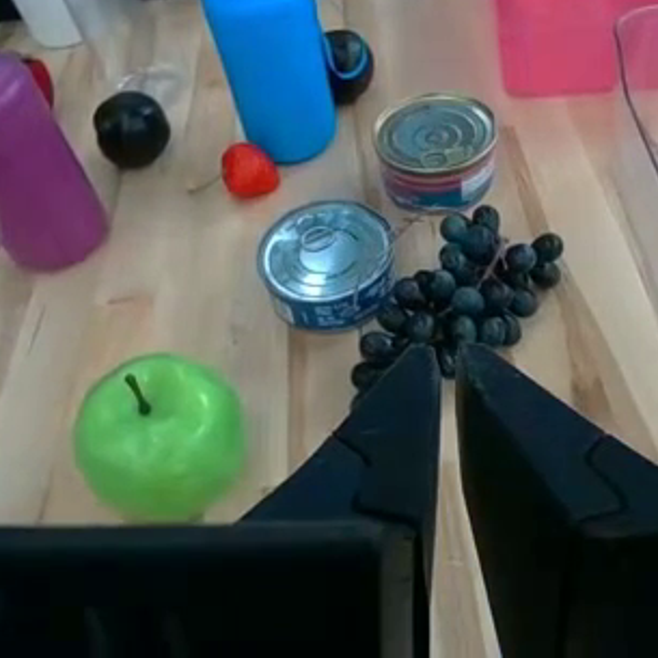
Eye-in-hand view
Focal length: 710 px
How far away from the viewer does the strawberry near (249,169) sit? 50 centimeters.
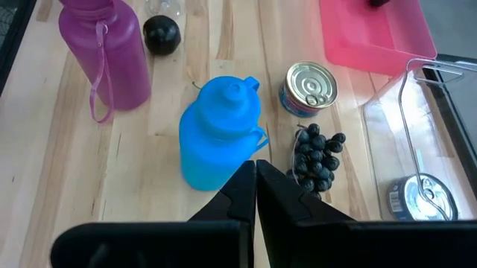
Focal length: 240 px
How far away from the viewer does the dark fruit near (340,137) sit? 35 centimeters.
